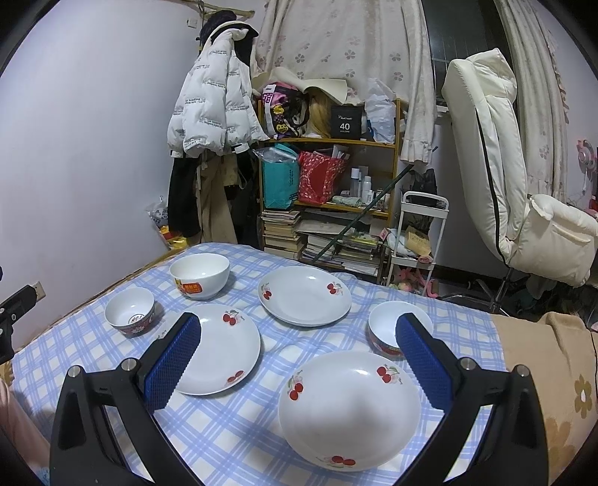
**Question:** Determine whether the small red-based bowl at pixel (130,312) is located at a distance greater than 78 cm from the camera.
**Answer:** no

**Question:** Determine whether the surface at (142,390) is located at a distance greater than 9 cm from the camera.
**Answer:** no

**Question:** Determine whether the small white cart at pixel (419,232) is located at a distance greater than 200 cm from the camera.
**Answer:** no

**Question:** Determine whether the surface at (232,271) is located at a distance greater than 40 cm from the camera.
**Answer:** yes

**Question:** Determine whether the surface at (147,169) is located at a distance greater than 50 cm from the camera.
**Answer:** yes

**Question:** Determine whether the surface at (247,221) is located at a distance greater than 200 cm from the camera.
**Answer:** no

